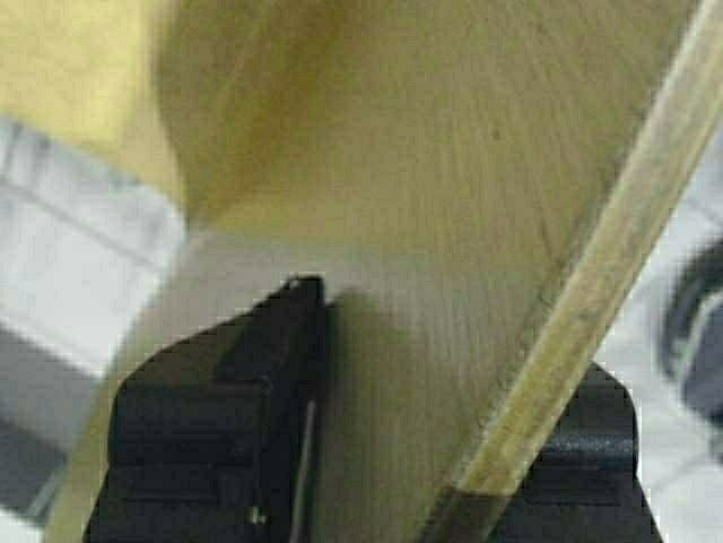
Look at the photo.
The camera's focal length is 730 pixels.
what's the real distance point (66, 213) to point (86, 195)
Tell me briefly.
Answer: approx 5.6 centimetres
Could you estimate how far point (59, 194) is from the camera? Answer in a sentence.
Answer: The depth is 106.0 centimetres.
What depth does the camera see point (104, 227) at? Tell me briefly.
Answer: Approximately 108.5 centimetres.
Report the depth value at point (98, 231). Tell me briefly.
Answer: 109.2 centimetres from the camera.
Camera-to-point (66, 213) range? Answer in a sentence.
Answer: It's roughly 108.1 centimetres from the lens.
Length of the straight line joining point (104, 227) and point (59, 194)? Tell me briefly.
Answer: Approximately 7.8 centimetres.
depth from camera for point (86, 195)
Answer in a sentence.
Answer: It's 105.4 centimetres away.
